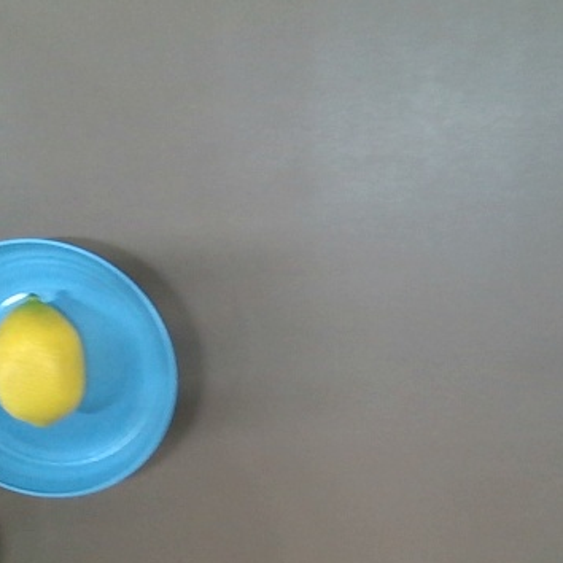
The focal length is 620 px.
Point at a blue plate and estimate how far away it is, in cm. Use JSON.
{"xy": [88, 452], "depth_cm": 48.5}
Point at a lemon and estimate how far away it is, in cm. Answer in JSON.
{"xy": [38, 361], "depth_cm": 41.1}
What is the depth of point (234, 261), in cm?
45.4
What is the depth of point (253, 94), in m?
0.422
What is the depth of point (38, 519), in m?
0.514
